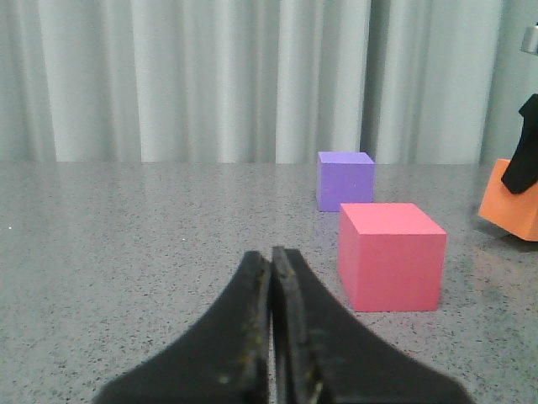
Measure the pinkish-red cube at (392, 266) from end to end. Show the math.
Actual span ≈ 8.2 cm
Opposite edges: (392, 203), (392, 310)
Span in pixels = 310 - 203 = 107 px
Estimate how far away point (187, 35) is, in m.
0.678
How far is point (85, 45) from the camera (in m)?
0.665
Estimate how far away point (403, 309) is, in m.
0.297
